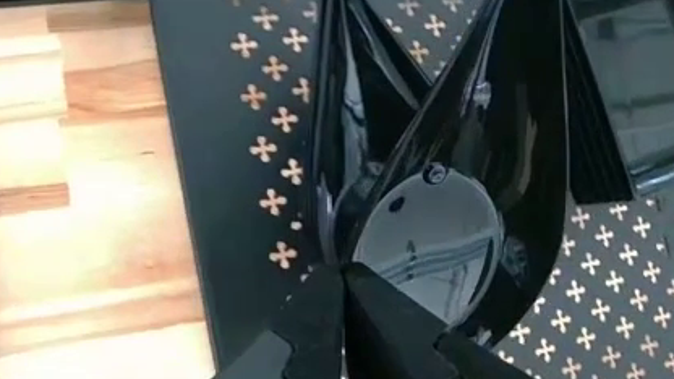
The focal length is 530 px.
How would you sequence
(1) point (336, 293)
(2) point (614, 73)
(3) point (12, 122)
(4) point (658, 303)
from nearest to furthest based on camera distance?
(1) point (336, 293), (2) point (614, 73), (4) point (658, 303), (3) point (12, 122)

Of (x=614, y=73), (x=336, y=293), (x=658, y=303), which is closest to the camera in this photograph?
(x=336, y=293)

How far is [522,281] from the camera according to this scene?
13.0 centimetres

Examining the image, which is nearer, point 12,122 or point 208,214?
point 208,214

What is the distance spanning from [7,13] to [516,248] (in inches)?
10.57

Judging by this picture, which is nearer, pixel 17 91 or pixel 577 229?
pixel 577 229

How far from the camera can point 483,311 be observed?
0.131m

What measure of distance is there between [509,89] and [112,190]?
21.5 centimetres

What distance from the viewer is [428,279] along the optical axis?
12.6cm

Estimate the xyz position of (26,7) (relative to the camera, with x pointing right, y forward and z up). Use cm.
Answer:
(-16.0, 25.9, 9.4)

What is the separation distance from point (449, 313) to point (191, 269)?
0.177 meters

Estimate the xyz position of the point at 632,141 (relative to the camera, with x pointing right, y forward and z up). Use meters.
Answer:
(0.089, 0.165, 0.014)

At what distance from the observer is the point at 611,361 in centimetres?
18.1

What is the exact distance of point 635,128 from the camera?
167 millimetres

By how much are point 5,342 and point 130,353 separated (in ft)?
0.196

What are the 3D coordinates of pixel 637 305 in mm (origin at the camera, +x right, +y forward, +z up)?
(104, 188, -40)

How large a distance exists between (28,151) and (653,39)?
27.0 centimetres

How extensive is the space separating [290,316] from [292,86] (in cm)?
9.7

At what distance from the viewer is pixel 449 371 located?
0.206ft

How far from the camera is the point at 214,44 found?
0.512ft

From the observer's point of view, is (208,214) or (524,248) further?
(208,214)

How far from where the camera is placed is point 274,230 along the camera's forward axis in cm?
15.5

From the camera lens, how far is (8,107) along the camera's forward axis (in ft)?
0.830
